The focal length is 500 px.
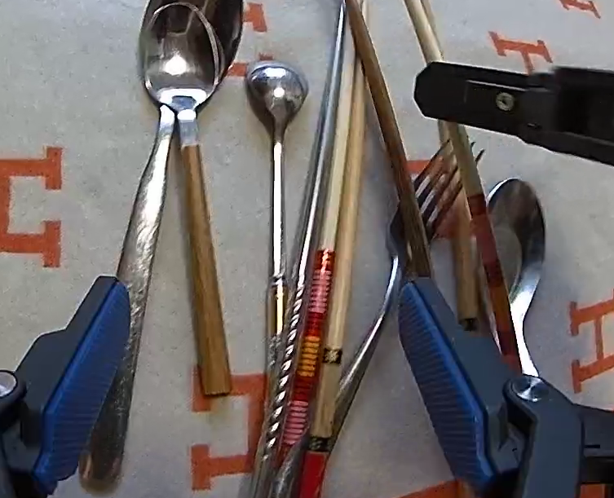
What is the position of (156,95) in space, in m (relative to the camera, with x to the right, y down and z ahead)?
(-0.057, -0.058, 0.179)

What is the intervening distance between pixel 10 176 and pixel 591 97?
18.1cm

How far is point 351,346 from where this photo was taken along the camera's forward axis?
0.185 m

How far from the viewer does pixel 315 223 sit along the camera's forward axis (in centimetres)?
19.0

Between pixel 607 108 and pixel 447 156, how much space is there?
13.6cm

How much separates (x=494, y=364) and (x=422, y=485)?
116 millimetres

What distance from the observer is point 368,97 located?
0.211 metres

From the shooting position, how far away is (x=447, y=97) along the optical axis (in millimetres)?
150

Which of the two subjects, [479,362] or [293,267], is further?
[293,267]

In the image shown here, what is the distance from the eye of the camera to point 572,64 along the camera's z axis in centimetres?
26.8

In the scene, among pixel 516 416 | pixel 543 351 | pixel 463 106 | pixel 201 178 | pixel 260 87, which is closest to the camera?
pixel 516 416

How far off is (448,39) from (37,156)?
0.204 meters

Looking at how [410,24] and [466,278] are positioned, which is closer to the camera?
[466,278]

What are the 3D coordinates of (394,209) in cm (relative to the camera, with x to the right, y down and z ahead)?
(3.6, -1.6, 20.4)

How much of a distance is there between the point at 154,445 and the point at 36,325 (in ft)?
0.188

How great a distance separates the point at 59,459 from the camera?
0.073 meters

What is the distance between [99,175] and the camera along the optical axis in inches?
6.68

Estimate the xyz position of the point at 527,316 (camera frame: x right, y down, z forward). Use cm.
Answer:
(10.1, 3.4, 21.4)

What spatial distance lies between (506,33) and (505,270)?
139 millimetres

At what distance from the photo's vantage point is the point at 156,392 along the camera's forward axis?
161mm

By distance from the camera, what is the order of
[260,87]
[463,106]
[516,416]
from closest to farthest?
[516,416] < [463,106] < [260,87]

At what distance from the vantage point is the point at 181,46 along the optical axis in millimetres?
176

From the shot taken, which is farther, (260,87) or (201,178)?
(260,87)
